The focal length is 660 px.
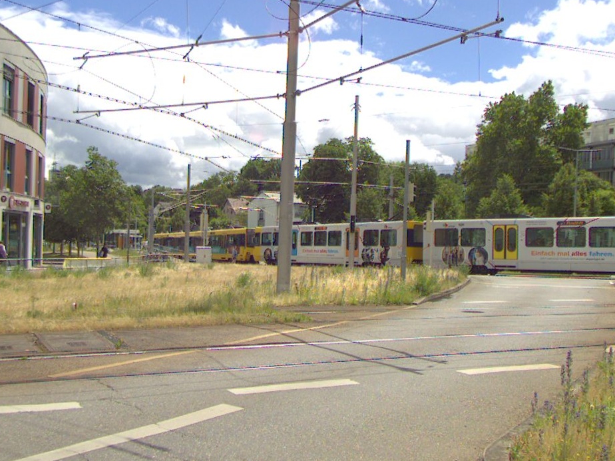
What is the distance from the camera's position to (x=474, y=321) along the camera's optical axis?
497 inches

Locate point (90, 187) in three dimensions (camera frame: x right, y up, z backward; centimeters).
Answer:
(-1491, 284, -4363)

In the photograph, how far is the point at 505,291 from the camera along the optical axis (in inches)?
781

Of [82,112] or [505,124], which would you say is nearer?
[82,112]

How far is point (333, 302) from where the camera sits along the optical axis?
1520 centimetres

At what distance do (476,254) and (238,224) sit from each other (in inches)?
1023

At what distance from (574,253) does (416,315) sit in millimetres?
30384

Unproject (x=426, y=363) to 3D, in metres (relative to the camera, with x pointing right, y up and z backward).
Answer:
(1.42, -1.56, -8.23)

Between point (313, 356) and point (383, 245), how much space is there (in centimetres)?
3913

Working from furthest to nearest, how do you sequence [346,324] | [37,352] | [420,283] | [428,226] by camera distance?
[428,226], [420,283], [346,324], [37,352]

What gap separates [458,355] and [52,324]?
6.33 metres

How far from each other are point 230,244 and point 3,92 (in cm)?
2439

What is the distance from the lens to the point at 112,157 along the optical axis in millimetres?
45180

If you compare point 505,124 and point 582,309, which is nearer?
point 582,309

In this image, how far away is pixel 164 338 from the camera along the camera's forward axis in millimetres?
9271

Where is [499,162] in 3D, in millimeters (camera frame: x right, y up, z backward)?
(21777, 7474, -79435)

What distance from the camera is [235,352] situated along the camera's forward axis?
8489mm

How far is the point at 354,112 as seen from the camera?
42.5 metres

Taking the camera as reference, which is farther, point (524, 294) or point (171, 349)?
point (524, 294)

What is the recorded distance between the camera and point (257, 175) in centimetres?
4176

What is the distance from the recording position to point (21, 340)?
8584mm

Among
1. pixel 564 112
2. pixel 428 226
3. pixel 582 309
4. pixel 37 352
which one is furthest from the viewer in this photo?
pixel 564 112

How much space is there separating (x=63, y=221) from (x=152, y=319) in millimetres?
43079
